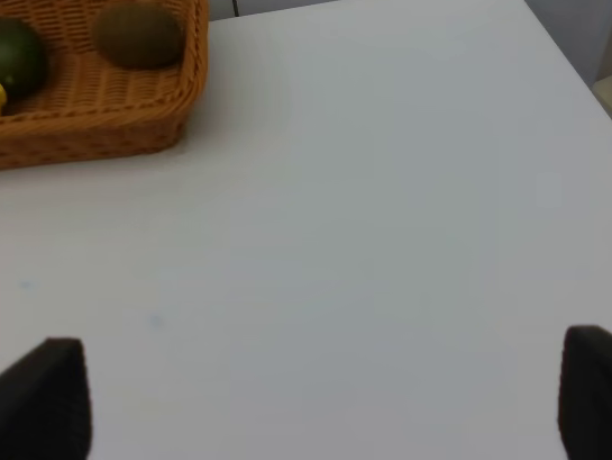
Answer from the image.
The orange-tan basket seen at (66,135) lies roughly 437 mm from the fingertips.
